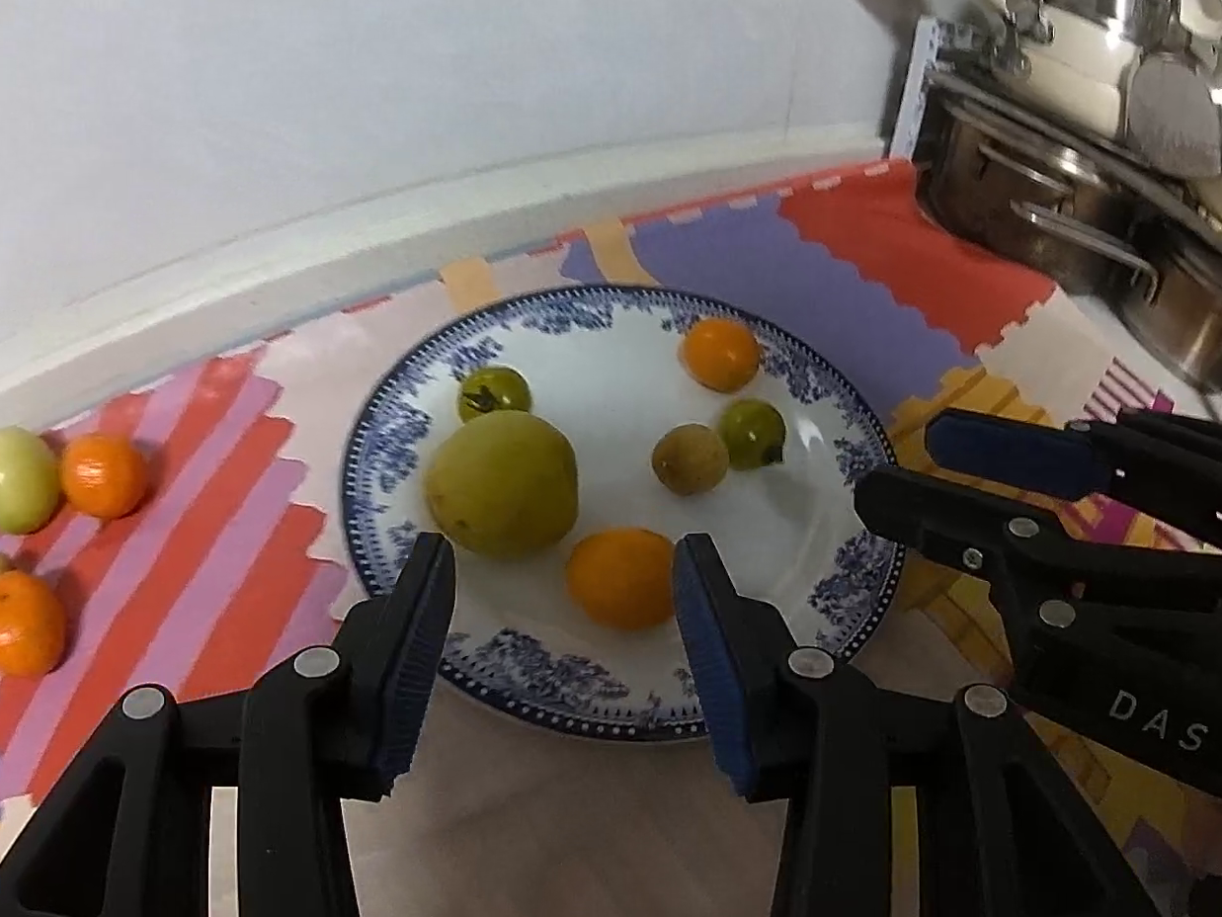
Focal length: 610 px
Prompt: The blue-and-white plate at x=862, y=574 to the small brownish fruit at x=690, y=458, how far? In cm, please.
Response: approx 7.5 cm

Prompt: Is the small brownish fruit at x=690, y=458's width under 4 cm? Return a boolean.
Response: true

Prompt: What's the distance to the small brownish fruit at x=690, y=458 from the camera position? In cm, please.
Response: 21.0 cm, roughly.

